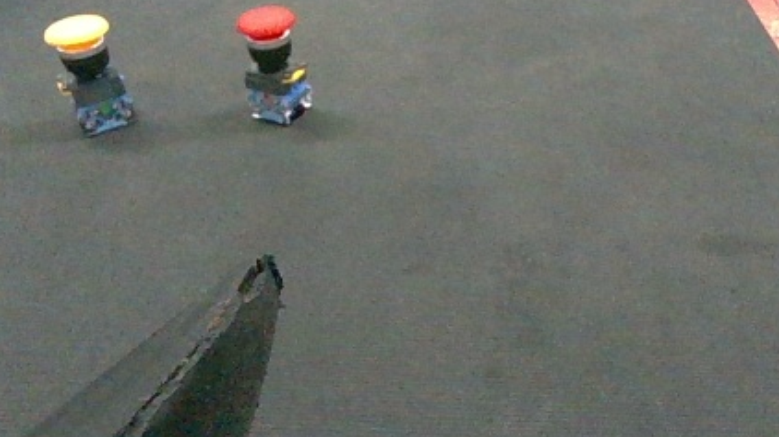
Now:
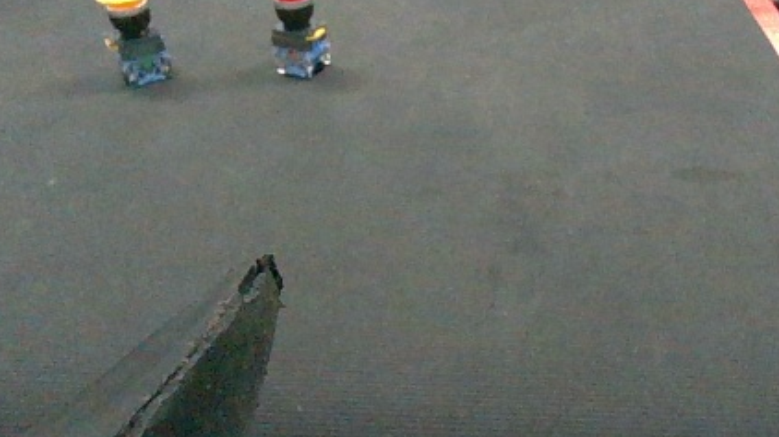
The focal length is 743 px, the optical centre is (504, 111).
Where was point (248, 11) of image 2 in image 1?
[223, 43]
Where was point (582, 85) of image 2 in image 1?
[591, 131]
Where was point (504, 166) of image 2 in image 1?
[505, 235]
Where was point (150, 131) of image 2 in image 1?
[104, 191]
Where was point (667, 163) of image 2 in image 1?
[690, 229]
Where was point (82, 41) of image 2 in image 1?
[37, 81]
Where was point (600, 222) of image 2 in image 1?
[616, 307]
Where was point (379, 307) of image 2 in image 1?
[357, 423]
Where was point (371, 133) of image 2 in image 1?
[355, 193]
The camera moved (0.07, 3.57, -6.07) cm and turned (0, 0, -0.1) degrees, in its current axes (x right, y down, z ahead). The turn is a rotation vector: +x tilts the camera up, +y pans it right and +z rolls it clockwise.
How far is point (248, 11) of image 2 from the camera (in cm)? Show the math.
Same point in image 1: (223, 43)
Lens distortion: small
With the camera's turn undone = (223, 43) rotated by (0, 0, 0.1) degrees = (223, 43)
Disparity in y = 43 - 11 = 32 px
Pixels from centre = 43 - 111 = -68 px
Depth = (focal length * move down - pixels from centre * move ahead) / disparity = (743 * 3.57 - (-68) * (-6.07)) / 32 = (2652.51 - 412.76) / 32 = 2239.75 / 32 = 70.0 cm
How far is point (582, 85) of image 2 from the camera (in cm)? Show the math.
Same point in image 1: (591, 131)
Lens distortion: small
With the camera's turn undone = (591, 131) rotated by (0, 0, 0.1) degrees = (591, 131)
Disparity in y = 131 - 85 = 46 px
Pixels from centre = 131 - 111 = 20 px
Depth = (focal length * move down - pixels from centre * move ahead) / disparity = (743 * 3.57 - 20 * (-6.07)) / 46 = (2652.51 - (-121.4)) / 46 = 2773.91 / 46 = 60.3 cm
